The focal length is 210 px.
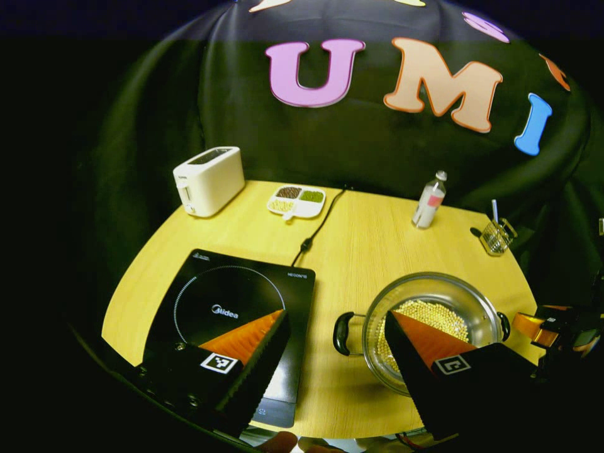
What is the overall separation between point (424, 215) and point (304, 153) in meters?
0.436

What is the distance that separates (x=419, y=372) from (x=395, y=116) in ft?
2.023

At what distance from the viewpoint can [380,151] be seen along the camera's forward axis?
0.542 meters

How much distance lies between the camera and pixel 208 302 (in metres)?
0.276

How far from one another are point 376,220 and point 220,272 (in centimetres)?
42.4

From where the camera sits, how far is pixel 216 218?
1.781 ft

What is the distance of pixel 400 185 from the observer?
0.599 m

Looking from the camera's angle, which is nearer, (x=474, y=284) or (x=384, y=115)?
(x=474, y=284)

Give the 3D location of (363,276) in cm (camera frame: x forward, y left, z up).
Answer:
(37.8, -12.1, -11.5)

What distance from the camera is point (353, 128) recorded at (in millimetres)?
518

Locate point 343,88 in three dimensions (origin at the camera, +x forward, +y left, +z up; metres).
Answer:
(0.434, -0.092, 0.445)

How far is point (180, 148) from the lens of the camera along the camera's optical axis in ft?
1.903

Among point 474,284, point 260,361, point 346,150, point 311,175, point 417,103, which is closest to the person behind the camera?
point 260,361

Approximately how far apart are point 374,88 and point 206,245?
64.2 cm

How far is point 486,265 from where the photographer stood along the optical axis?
35.7 cm

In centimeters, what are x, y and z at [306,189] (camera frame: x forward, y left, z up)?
(64.9, -1.1, 13.9)

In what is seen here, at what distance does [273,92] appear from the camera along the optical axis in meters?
0.503

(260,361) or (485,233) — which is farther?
(485,233)

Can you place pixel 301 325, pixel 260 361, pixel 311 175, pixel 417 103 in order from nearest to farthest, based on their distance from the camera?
pixel 260 361
pixel 301 325
pixel 417 103
pixel 311 175

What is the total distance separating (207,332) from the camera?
23.1 cm

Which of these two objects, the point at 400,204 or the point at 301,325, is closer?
the point at 301,325

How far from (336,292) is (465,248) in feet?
1.315

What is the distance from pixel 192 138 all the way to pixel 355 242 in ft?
2.351
